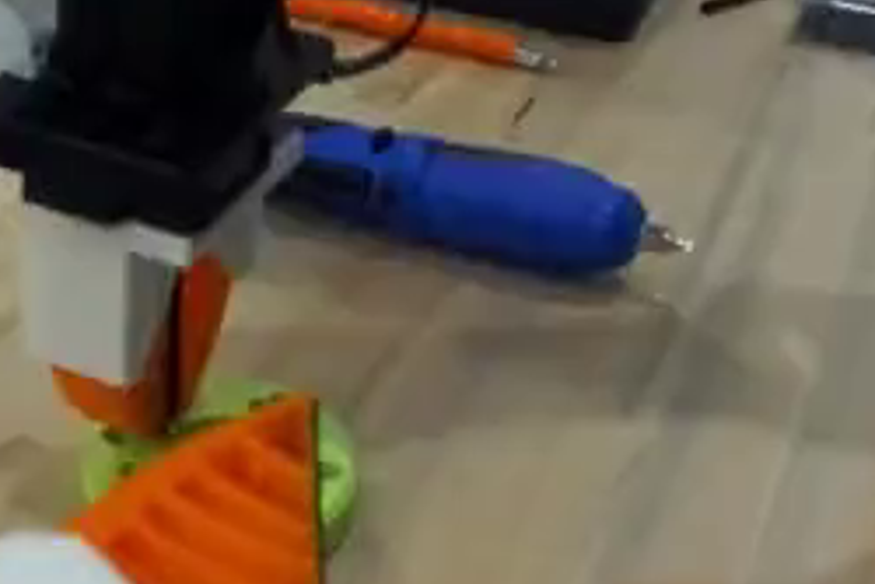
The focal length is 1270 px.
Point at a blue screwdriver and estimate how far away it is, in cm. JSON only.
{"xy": [509, 208], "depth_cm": 53.0}
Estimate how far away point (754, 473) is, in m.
0.452
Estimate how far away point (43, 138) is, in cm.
30.6
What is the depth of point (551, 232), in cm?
52.7
